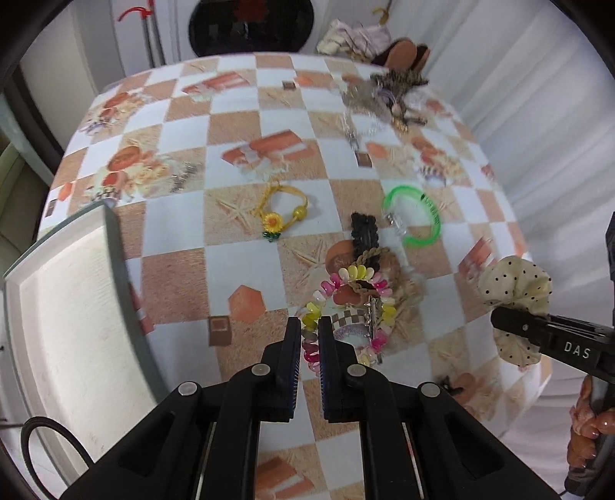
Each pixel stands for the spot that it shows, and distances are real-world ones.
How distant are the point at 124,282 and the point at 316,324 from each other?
17.5cm

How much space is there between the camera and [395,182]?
0.270 m

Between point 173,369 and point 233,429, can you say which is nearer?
point 233,429

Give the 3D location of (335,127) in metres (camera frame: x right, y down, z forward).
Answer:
(0.033, -0.180, 0.278)

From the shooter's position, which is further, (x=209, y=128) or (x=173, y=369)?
(x=209, y=128)

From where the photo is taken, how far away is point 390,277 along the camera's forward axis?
22.8cm

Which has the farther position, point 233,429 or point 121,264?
point 121,264

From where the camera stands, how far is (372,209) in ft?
0.814

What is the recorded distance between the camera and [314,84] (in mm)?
304

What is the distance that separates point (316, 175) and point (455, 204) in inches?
8.06

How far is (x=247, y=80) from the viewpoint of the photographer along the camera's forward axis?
0.278m

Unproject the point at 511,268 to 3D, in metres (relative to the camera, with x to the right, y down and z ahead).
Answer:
(0.153, 0.004, 0.133)

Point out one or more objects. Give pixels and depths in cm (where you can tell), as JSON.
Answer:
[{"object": "green bangle", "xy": [413, 219]}, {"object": "silver clip", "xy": [371, 308], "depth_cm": 20.6}, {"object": "grey-rimmed tray", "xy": [115, 261], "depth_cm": 15.9}, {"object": "black hair clip", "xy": [365, 235], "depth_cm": 22.7}, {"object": "yellow sunflower bracelet", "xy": [280, 211]}]

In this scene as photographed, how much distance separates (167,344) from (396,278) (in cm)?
22.5

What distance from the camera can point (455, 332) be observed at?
8.92 inches

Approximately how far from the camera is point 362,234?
0.226m

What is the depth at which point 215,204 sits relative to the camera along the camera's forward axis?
0.213 m

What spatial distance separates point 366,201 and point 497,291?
164 millimetres
